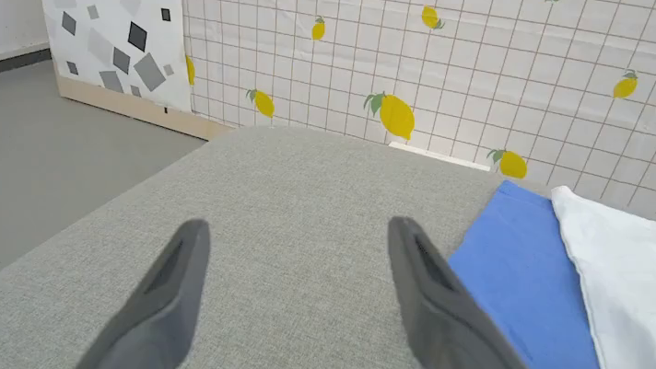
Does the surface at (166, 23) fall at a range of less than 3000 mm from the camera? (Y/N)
Y.
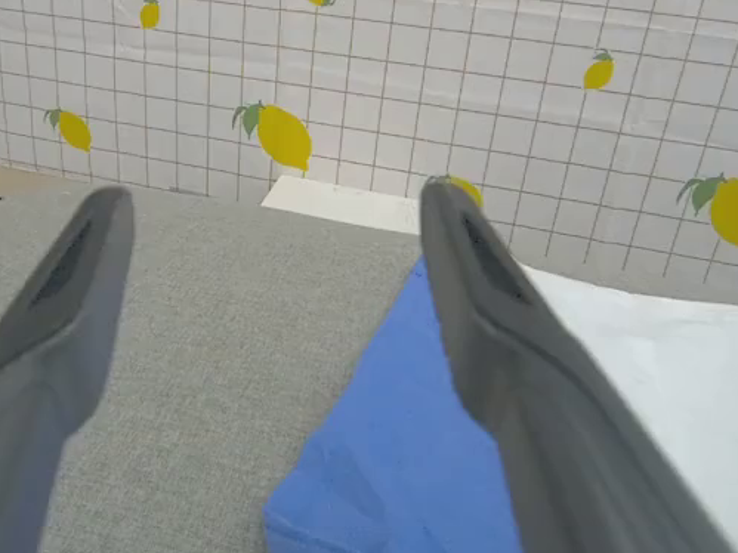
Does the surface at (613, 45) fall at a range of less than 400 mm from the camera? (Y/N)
N.
